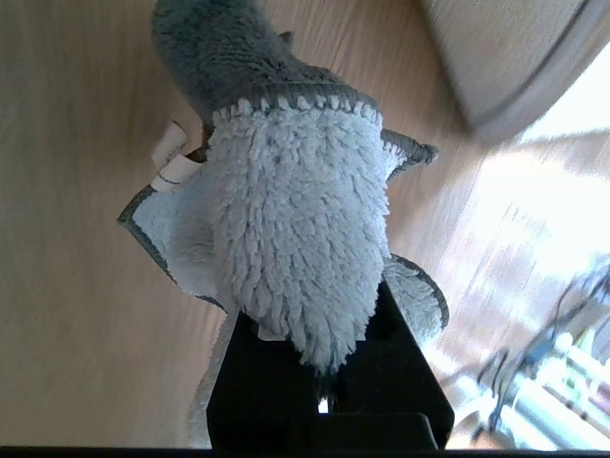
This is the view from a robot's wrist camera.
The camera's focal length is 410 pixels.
[request] Would you say the spot at pixel (81, 96) or the spot at pixel (104, 431) is farther from the camera?
[reply] the spot at pixel (104, 431)
[request] What depth would a depth sensor at the camera report for the spot at pixel (37, 193) (inches)?
[reply] 7.6 inches
[request] Along the viewing direction, how far away is the spot at pixel (72, 404) (inches)?
[reply] 11.0 inches
[request] Which would the camera see as farther away: the spot at pixel (69, 85) or the spot at pixel (172, 404)?
[reply] the spot at pixel (172, 404)
[request] Judge whether the spot at pixel (153, 76) lies more than 20 inches away from the camera. Answer yes or no.
[reply] no
[request] Between the spot at pixel (104, 431) and the spot at pixel (37, 193), how far is it (inches)?
[reply] 8.6 inches
